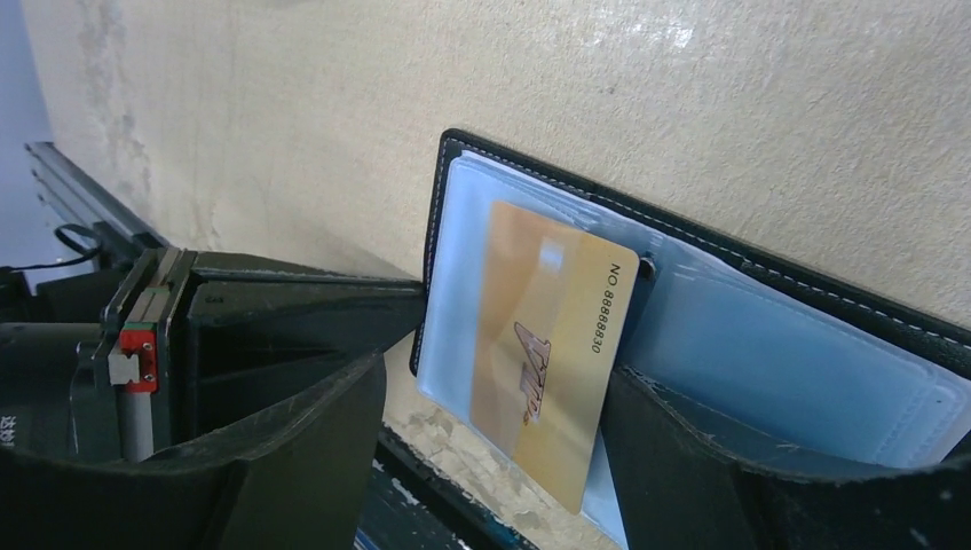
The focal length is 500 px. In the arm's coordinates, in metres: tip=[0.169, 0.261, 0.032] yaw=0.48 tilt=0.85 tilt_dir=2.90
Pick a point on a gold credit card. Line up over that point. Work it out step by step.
Gold credit card: pixel (558, 274)
Spot straight below the gripper: (516, 355)
Gap right in the image ≈ 0.014 m
Gap up in the image ≈ 0.030 m
Image right, in the arm's axes = (cos(yaw), sin(yaw)) = (cos(0.48), sin(0.48)) = (0.887, 0.462)
Image up, in the arm's axes = (-sin(yaw), cos(yaw)) = (-0.462, 0.887)
Move = gap right * image right + gap up * image up = 0.014 * (0.887, 0.462) + 0.030 * (-0.462, 0.887) = (-0.001, 0.033) m
Target = tip + move = (0.169, 0.261) + (-0.001, 0.033) = (0.168, 0.294) m
Length of the move = sqrt((-0.001)^2 + 0.033^2) = 0.033 m
Already lined up (within 0.02 m)? 0.033 >= 0.02, so no
